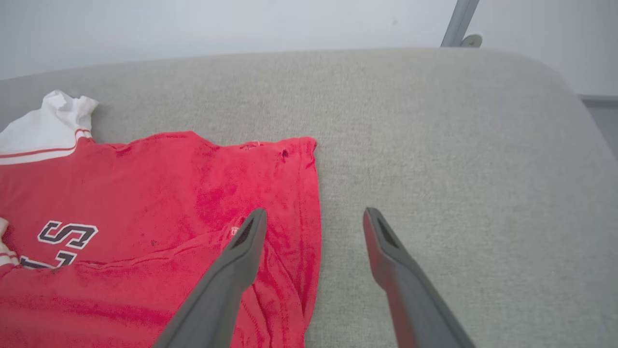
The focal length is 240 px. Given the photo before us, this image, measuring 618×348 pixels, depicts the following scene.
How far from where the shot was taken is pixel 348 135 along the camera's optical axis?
0.250m

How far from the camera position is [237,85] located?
0.304m

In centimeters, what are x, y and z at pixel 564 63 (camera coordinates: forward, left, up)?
(53.8, -61.6, 31.4)

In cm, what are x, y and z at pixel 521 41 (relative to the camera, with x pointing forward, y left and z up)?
(50.5, -47.3, 33.8)

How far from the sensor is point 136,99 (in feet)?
1.013

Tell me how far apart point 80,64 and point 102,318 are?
63.3 centimetres

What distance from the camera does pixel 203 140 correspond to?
0.794 ft

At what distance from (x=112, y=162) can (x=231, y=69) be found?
0.186 metres

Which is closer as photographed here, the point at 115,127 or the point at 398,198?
the point at 398,198

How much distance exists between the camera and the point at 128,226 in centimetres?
22.1

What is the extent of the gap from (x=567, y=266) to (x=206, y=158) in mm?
329

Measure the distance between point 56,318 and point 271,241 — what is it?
19.1 cm

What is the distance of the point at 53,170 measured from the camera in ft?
0.863

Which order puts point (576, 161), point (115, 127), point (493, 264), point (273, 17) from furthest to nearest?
point (273, 17) > point (115, 127) > point (576, 161) > point (493, 264)

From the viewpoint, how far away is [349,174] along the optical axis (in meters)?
0.229

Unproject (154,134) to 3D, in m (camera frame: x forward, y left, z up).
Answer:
(0.272, 0.177, 0.068)

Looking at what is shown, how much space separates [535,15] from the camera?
45.8 centimetres

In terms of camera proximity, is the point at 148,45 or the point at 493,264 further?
the point at 148,45

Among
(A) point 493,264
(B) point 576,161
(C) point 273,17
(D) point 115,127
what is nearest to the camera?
(A) point 493,264

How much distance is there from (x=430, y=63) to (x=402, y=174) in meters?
0.183

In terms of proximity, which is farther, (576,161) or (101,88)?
(101,88)

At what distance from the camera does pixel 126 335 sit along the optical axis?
0.596ft

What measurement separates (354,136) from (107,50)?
0.600 metres
